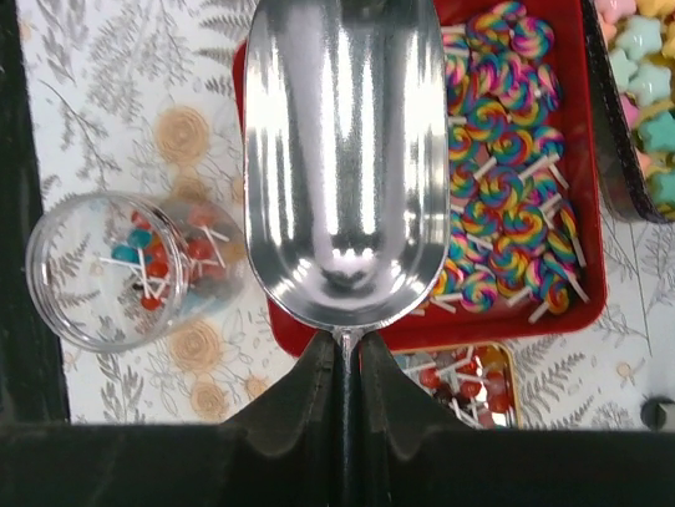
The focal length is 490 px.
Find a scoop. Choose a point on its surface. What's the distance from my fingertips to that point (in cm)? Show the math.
Where the fingertips would meet: pixel (349, 343), depth ~ 14.9 cm
Scoop: pixel (346, 121), depth ~ 13.3 cm
Forward = object depth - fingertip depth = 13.3 - 14.9 = -1.6 cm
Right of the fingertips ~ -0.1 cm
Down from the fingertips ~ -6.2 cm
Straight-line distance = sqrt(forward**2 + right**2 + down**2) = sqrt((-1.6)**2 + (-0.1)**2 + (-6.2)**2) = 6.4 cm
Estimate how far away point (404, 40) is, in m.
0.134
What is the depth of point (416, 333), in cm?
30.7
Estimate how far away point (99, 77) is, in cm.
33.8
